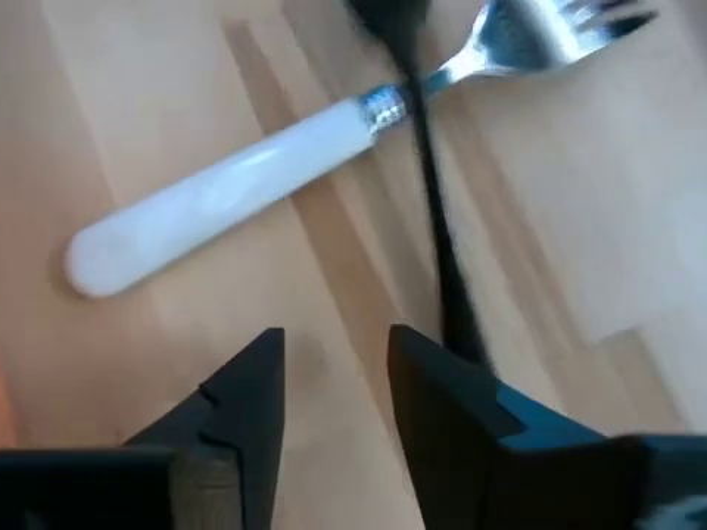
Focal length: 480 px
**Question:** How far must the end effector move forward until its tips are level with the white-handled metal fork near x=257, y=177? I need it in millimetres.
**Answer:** 26 millimetres.

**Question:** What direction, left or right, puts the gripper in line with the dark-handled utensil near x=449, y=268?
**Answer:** Right.

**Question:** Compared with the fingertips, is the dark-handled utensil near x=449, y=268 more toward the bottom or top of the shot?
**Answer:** Top.

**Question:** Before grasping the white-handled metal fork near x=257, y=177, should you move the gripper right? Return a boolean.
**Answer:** False

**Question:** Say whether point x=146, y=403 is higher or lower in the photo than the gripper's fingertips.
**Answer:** Lower.

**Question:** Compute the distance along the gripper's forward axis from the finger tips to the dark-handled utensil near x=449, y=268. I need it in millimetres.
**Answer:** 20 millimetres.

